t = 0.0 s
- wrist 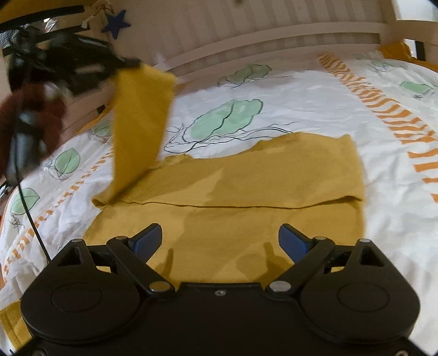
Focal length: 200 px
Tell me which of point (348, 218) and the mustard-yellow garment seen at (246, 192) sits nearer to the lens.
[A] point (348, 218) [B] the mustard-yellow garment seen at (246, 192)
[A] point (348, 218)
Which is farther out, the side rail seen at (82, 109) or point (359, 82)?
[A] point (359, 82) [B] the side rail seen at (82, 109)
[B] the side rail seen at (82, 109)
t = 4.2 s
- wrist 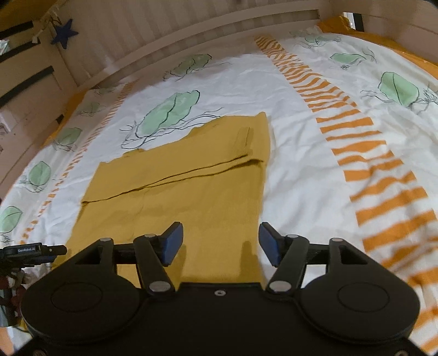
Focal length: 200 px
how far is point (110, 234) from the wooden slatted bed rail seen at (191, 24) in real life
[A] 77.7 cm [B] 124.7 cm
[B] 124.7 cm
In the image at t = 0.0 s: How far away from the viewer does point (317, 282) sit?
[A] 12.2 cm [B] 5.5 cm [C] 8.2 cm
[B] 5.5 cm
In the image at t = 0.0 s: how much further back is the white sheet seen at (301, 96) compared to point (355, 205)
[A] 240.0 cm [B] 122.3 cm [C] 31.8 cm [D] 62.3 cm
[C] 31.8 cm
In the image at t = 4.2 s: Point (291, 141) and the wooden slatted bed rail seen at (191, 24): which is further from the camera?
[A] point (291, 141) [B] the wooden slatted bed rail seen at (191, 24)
[B] the wooden slatted bed rail seen at (191, 24)
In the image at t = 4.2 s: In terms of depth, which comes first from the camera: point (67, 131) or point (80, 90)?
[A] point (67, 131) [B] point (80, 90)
[A] point (67, 131)
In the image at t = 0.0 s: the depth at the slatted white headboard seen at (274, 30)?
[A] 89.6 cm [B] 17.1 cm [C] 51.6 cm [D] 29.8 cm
[A] 89.6 cm
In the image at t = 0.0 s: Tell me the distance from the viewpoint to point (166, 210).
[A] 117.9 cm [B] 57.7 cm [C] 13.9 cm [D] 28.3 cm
[D] 28.3 cm
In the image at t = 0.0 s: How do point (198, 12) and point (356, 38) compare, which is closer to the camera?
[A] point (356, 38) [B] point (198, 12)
[A] point (356, 38)
